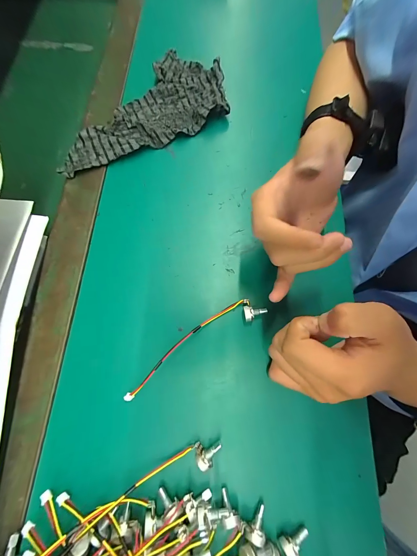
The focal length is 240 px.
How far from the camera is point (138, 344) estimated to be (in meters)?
0.28

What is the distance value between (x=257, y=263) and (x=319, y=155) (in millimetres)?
152

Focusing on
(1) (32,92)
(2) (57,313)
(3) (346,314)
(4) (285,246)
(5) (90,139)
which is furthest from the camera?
(1) (32,92)

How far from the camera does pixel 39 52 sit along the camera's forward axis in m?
0.42

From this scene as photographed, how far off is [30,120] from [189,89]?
0.48 meters

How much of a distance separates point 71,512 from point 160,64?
20.45 inches

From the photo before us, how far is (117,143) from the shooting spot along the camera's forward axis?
315 mm

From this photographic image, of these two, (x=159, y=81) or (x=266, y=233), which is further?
(x=159, y=81)

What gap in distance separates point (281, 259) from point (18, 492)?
300mm

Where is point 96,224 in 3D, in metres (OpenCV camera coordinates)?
(-0.136, -0.064, 0.289)

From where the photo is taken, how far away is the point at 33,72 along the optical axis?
0.46 metres

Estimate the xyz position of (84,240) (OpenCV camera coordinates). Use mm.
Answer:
(-146, -45, 282)

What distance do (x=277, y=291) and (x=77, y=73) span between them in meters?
0.58

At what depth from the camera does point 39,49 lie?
0.41m

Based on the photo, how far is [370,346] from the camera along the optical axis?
170mm

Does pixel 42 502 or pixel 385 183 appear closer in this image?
pixel 42 502

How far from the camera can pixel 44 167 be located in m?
0.70

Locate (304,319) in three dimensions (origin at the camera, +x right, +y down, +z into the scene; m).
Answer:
(0.075, 0.033, 0.188)

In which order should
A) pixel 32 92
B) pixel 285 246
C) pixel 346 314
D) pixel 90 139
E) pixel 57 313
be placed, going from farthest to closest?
pixel 32 92 → pixel 90 139 → pixel 57 313 → pixel 285 246 → pixel 346 314

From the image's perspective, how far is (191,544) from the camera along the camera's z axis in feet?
0.58

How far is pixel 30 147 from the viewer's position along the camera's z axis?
0.64 meters

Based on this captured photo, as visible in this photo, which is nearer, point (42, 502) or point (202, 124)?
point (42, 502)

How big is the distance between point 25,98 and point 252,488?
2.570 feet
